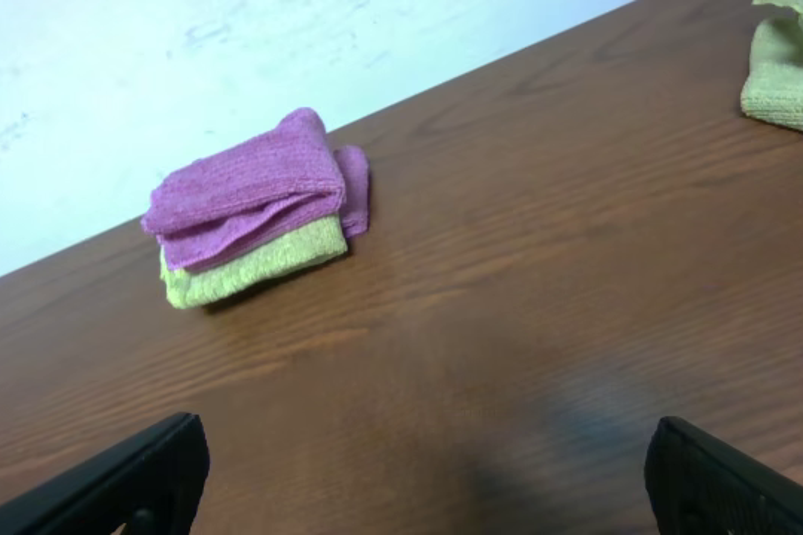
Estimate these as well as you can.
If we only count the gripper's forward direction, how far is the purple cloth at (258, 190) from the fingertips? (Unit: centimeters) 27.3 cm
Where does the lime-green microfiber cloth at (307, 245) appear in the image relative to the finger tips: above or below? above
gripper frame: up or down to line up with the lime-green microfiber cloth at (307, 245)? down
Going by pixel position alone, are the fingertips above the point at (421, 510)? yes
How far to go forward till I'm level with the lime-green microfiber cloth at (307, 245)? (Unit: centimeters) 27.5 cm
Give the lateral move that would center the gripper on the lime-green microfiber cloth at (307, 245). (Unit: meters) left by 0.090 m
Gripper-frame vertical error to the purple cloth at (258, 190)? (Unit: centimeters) down by 3.3 cm
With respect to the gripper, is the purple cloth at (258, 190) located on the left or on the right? left
